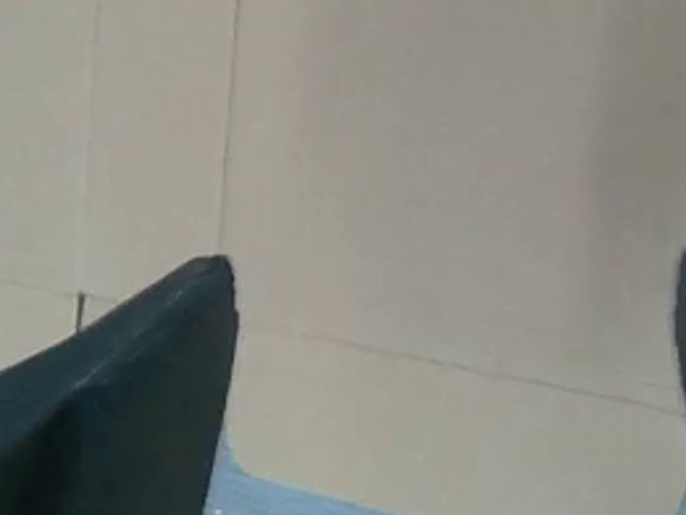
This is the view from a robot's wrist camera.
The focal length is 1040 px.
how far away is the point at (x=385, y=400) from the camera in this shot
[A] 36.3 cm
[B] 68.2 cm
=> [A]
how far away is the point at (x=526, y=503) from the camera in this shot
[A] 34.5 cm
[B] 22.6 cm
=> [A]
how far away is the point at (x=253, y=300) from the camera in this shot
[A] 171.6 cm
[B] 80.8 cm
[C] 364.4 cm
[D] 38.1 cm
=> [D]
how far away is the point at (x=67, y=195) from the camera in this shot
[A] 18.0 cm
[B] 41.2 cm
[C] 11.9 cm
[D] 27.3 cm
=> [B]
